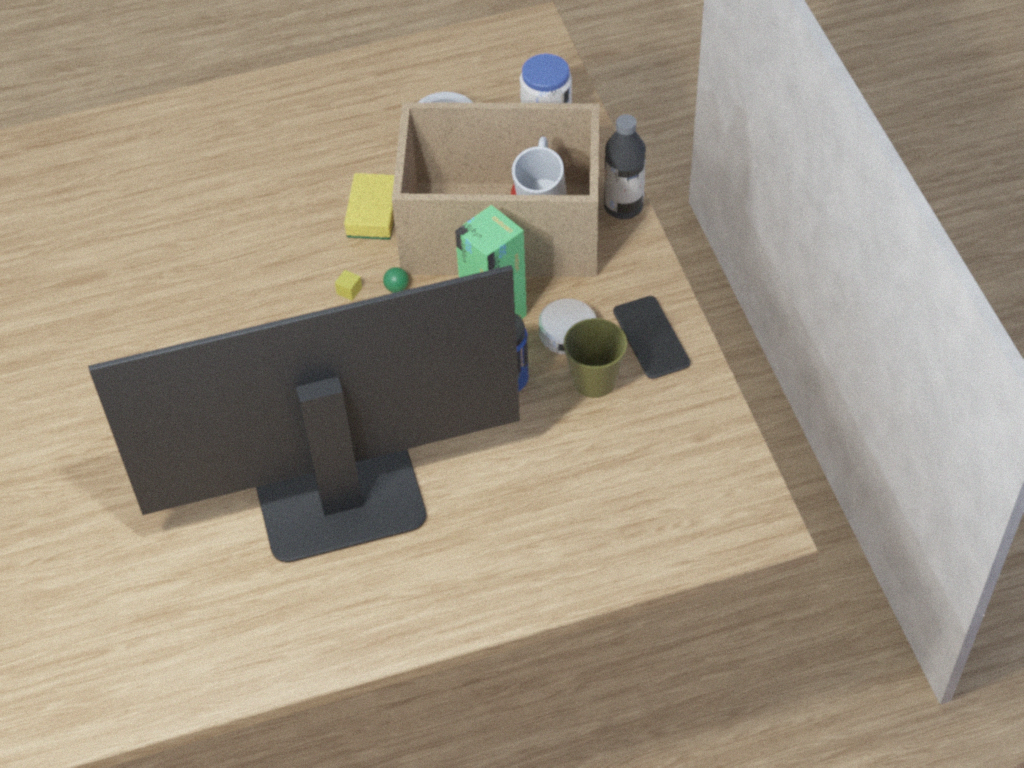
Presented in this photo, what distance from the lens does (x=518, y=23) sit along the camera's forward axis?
119.43 inches

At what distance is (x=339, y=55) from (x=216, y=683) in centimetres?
118.2

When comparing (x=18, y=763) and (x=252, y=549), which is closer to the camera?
(x=18, y=763)

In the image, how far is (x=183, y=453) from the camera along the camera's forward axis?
89.81 inches

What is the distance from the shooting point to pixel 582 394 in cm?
255.9

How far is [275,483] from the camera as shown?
2.473 meters

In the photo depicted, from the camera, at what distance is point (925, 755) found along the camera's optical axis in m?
2.885

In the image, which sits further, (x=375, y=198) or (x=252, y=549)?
(x=375, y=198)

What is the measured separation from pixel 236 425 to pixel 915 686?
4.339 ft

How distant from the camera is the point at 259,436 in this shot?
7.540 ft

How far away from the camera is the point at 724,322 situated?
343.0 cm

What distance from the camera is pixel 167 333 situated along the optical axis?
2651mm

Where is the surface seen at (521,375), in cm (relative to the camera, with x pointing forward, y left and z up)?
(253.6, -1.4, 1.2)

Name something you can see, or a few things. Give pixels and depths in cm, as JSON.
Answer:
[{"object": "sponge", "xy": [370, 207], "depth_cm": 274.4}, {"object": "can", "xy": [561, 321], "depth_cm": 259.8}]

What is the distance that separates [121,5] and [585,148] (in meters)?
1.710

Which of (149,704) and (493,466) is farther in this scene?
(493,466)

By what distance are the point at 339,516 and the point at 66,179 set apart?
2.667 ft

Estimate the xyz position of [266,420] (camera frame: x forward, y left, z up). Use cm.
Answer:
(227.6, 31.7, -4.7)
